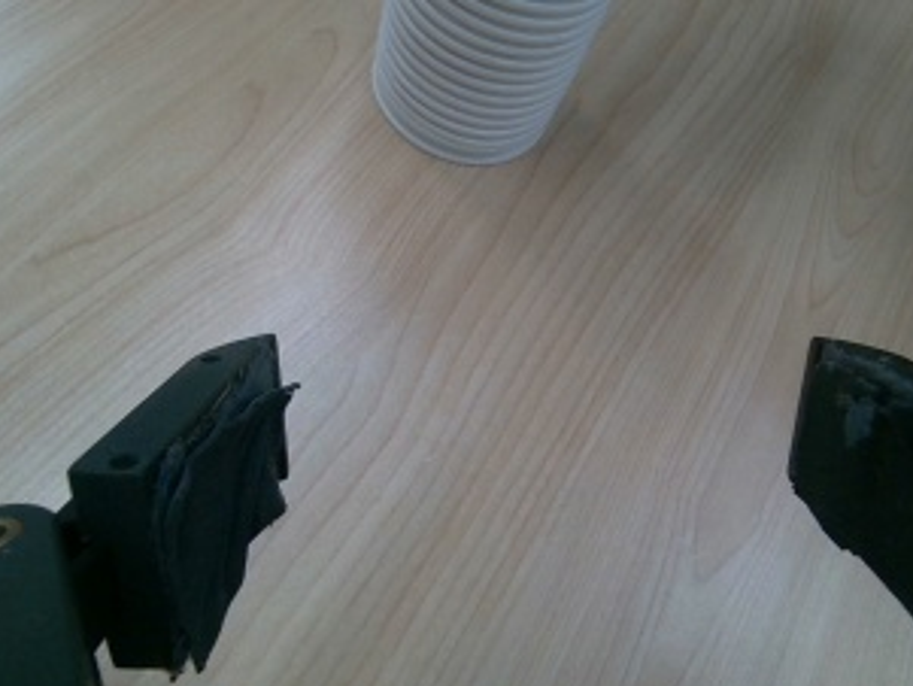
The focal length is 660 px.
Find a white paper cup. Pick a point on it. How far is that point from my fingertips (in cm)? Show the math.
Where the fingertips would meet: pixel (529, 408), depth: about 11.4 cm
White paper cup: pixel (480, 59), depth: about 20.6 cm
Forward = object depth - fingertip depth = 20.6 - 11.4 = 9.2 cm
Right of the fingertips: about -0.7 cm
Down from the fingertips: about -10.3 cm
Straight-line distance = sqrt(forward^2 + right^2 + down^2) = sqrt(9.2^2 + (-0.7)^2 + (-10.3)^2) = 13.8 cm
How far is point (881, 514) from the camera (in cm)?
6.8
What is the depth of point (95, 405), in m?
0.186
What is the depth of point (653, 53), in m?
0.301
